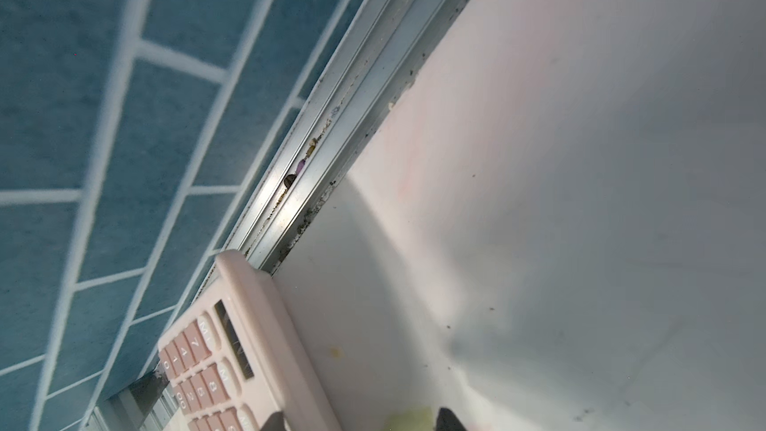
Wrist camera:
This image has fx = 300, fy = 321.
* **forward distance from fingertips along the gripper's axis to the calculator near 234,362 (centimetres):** 3.1
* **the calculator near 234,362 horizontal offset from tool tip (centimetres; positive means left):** 5.0
